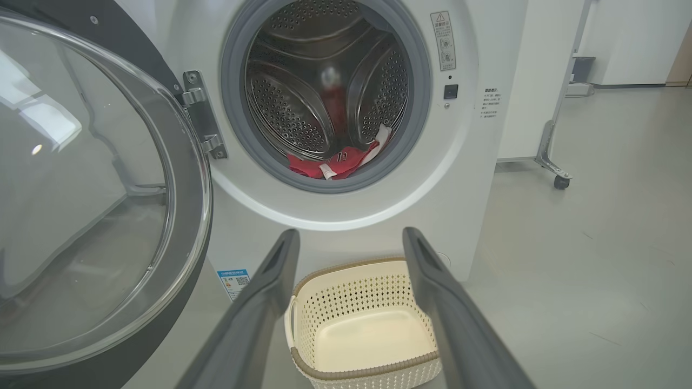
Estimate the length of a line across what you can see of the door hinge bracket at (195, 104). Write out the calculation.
True size ≈ 12.5 cm
Opposite edges: (184, 72), (213, 157)
Size in the image = √((213 − 184)² + (157 − 72)²) = 90 px
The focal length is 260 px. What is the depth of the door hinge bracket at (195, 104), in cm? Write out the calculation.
Depth = focal length × true size / size in the image = 260 × 12.5 / 90 = 36.1 cm
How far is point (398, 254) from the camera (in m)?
0.517
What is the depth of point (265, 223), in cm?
46.6
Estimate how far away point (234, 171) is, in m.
0.436
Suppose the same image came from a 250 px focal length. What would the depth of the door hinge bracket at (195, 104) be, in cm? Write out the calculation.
Depth = focal length × true size / size in the image = 250 × 12.5 / 90 = 34.7 cm
